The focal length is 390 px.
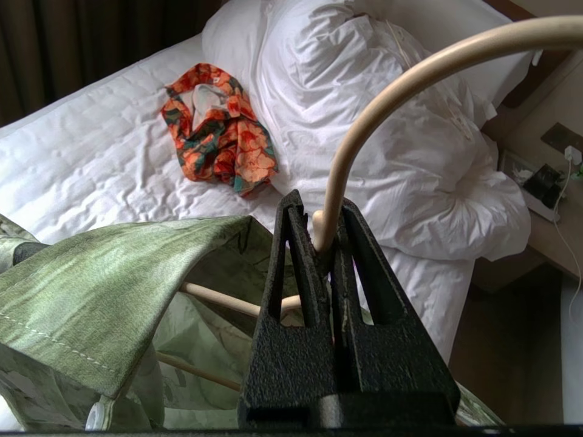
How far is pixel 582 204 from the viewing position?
5.560 ft

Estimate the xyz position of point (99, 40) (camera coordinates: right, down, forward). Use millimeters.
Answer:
(-850, -788, 1715)

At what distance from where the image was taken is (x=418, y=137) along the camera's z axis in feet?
3.22

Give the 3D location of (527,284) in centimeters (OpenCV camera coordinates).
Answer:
(112.0, 31.6, 185.5)

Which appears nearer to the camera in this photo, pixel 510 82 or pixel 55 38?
pixel 510 82

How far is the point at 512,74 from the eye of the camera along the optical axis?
49.38 inches

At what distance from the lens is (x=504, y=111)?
5.275 feet

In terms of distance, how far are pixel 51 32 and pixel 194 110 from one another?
862mm

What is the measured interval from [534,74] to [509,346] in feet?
3.91

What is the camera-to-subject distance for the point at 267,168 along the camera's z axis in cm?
97.0

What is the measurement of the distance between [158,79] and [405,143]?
742mm

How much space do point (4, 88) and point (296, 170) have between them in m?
1.25

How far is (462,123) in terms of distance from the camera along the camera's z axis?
3.732 feet

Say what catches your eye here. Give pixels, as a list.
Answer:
- hanger [421, 74]

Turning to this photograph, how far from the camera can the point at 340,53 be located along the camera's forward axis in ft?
3.09

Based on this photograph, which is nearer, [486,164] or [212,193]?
[212,193]

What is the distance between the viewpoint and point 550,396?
143.5 cm

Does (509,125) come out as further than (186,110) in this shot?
Yes
